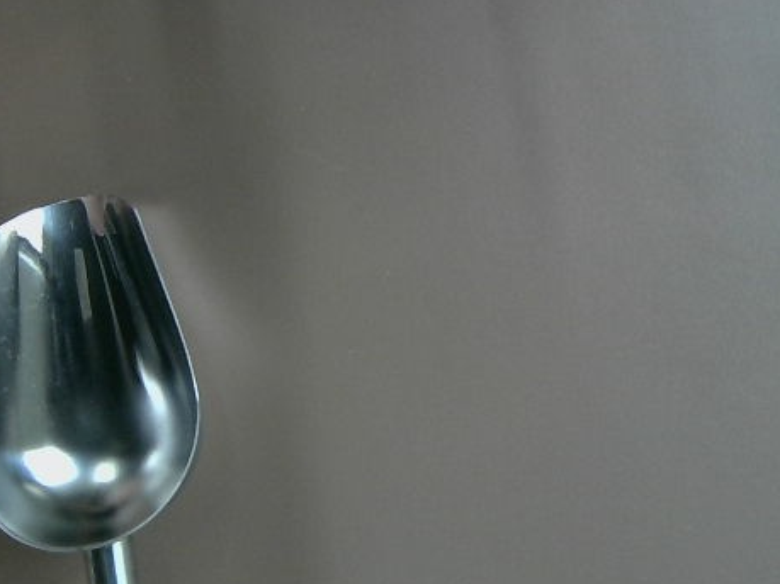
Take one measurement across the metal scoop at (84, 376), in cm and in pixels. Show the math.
Real span ≈ 14.5 cm
Opposite edges: (72, 550), (97, 200)
Apparent span = √((97 - 72)² + (550 - 200)²) = 351 px
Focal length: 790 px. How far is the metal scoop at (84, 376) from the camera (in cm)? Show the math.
Depth = focal length · real span / apparent span = 790 · 14.5 / 351 = 32.6 cm
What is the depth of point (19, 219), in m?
0.343
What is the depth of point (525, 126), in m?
0.360
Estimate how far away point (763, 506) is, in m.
0.355
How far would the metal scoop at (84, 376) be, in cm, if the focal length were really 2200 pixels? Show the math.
Depth = focal length · real span / apparent span = 2200 · 14.5 / 351 = 90.9 cm
